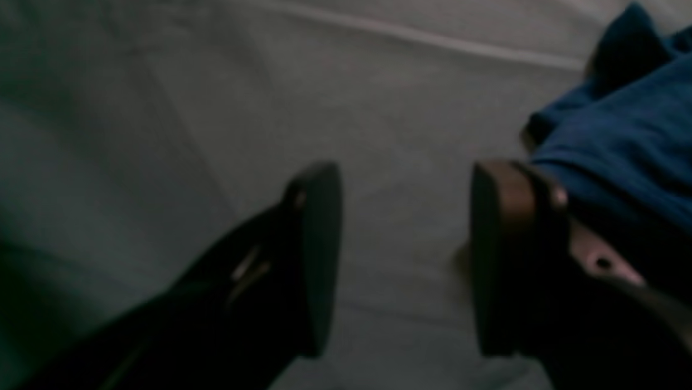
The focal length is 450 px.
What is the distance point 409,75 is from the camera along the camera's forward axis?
246 mm

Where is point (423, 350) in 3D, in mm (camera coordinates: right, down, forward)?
(33, 66, 185)

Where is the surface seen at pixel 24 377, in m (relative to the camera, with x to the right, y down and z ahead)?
(-0.117, 0.068, 0.181)

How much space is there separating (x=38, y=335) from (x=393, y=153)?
162 millimetres

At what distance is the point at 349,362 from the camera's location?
7.23 inches

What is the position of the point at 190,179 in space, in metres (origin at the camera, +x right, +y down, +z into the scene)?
(-0.068, -0.006, 0.216)

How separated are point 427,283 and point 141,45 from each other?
0.18 meters

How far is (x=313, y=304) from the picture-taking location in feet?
0.32

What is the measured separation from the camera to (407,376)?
0.18m

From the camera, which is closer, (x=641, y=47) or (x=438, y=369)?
(x=438, y=369)

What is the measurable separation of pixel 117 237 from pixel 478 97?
0.18 m

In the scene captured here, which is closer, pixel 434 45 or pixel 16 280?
pixel 16 280

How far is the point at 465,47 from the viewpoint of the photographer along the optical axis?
0.26 meters

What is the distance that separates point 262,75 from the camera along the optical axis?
0.794 feet

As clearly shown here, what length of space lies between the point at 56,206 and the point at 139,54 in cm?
8.3

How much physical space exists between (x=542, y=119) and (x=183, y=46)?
7.35 inches

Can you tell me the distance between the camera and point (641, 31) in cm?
24.9

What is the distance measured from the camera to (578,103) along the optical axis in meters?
0.23

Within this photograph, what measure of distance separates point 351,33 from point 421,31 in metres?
0.04

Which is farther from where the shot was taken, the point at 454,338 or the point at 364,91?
the point at 364,91

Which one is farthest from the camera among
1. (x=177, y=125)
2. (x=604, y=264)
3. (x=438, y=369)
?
(x=177, y=125)

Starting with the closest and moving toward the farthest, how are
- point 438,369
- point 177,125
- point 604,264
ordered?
point 604,264 → point 438,369 → point 177,125

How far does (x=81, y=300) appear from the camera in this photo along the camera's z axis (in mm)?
193
